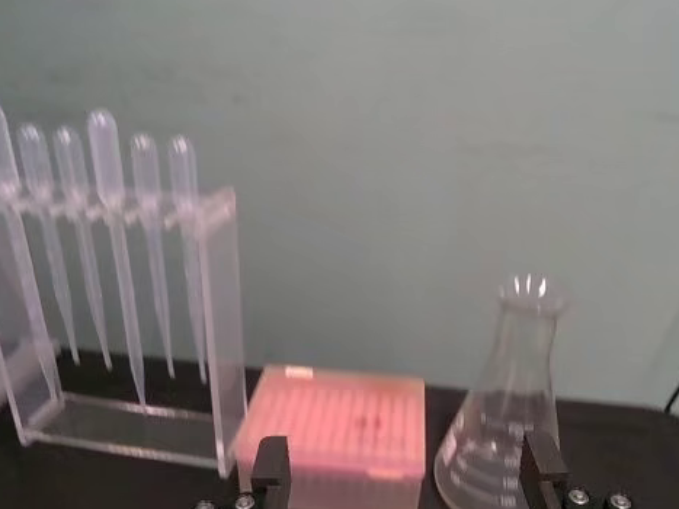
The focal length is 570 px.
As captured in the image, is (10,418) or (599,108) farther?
(599,108)

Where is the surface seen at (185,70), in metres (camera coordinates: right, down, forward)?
(-0.185, -0.222, 0.705)

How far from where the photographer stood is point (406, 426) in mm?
360

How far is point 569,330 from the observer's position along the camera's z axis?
2.603 feet

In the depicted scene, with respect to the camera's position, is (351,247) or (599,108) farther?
(351,247)

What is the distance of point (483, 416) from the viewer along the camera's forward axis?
342 mm

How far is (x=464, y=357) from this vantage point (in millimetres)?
831

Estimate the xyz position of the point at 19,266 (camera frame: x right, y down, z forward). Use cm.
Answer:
(-20.4, 0.8, 37.1)

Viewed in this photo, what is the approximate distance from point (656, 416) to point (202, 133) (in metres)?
0.59

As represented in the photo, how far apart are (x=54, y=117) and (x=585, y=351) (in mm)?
785

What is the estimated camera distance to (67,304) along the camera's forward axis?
15.13 inches

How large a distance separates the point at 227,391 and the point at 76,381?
0.17 meters

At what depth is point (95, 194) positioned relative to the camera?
34.5 centimetres

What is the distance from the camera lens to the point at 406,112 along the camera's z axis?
69.1 cm

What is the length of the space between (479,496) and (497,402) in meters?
0.06

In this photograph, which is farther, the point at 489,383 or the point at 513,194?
the point at 513,194

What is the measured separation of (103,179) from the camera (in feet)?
1.09
